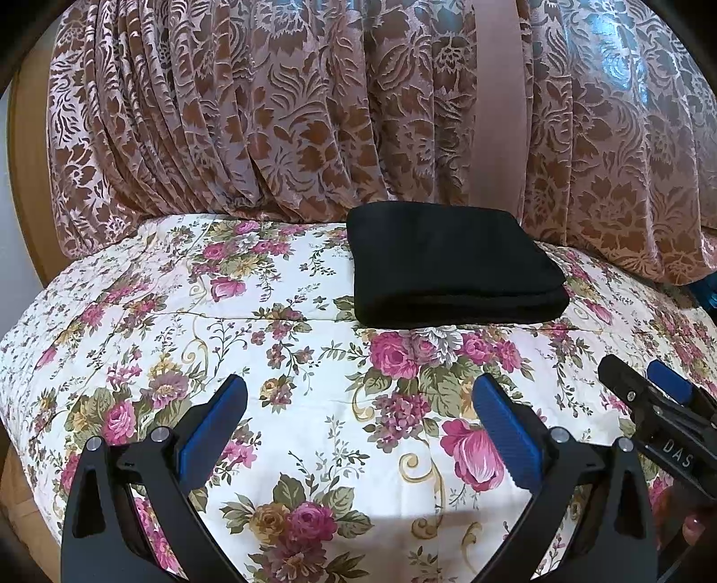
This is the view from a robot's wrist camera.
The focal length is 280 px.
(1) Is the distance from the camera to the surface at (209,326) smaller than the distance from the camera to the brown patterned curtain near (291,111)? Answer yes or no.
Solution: Yes
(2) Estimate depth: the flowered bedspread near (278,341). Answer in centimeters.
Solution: About 28 centimeters
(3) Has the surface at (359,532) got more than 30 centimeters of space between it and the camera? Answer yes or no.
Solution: No
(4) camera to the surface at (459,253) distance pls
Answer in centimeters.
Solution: About 32 centimeters
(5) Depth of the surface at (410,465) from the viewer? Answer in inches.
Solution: About 7 inches
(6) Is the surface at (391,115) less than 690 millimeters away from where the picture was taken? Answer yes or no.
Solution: Yes
